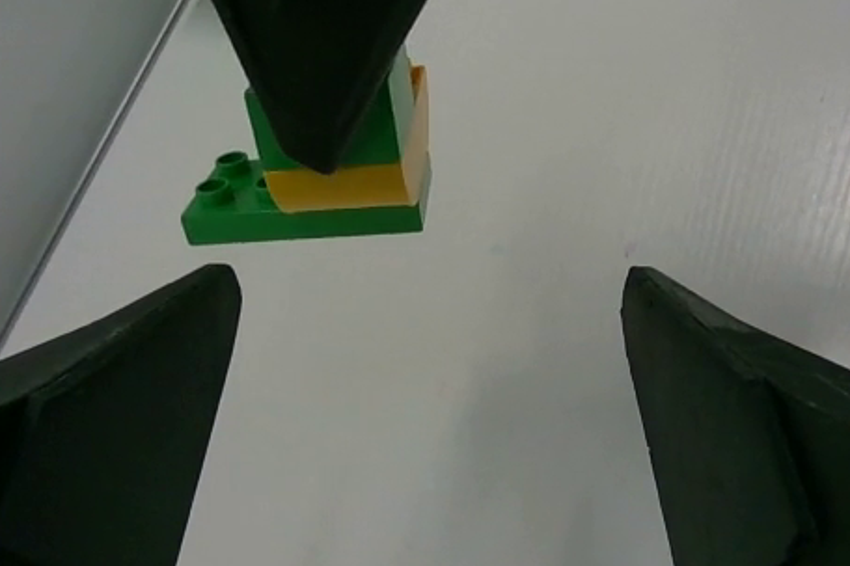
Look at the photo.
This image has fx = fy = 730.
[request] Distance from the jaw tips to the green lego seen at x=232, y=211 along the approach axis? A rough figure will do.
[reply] The green lego seen at x=232, y=211 is 33 mm ahead.
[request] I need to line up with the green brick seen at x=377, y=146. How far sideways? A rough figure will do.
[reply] I'd say 11 mm to the left.
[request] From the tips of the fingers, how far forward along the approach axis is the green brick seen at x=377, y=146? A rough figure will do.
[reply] Approx. 28 mm.
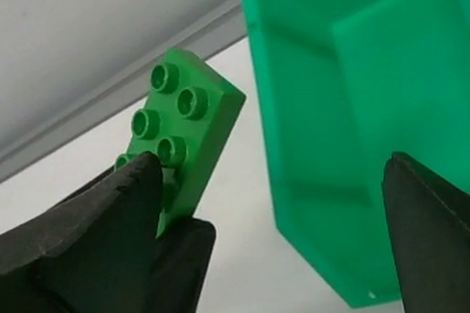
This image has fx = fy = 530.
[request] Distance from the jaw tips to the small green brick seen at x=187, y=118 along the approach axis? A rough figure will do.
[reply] The small green brick seen at x=187, y=118 is 9 mm ahead.
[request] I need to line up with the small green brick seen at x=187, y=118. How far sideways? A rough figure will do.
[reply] I'd say 24 mm to the left.
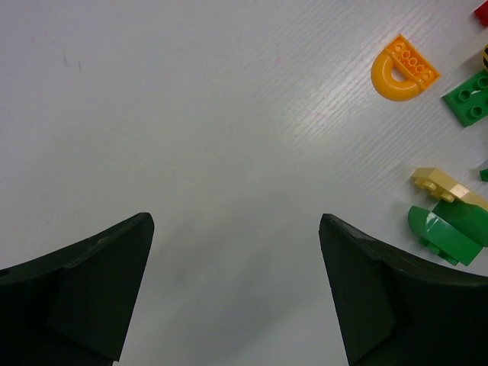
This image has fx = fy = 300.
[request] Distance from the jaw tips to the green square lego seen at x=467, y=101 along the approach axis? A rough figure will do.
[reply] The green square lego seen at x=467, y=101 is 120 mm ahead.
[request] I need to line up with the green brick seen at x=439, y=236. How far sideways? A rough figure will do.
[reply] I'd say 153 mm to the right.
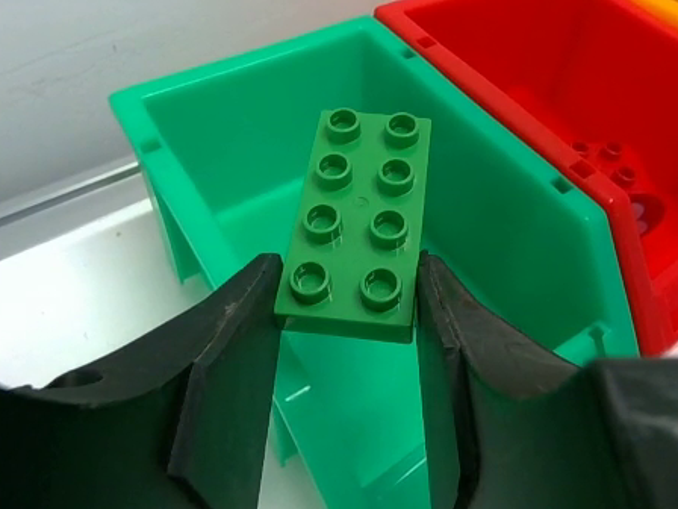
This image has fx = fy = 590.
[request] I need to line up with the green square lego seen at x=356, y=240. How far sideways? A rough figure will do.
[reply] I'd say 3 mm to the right.
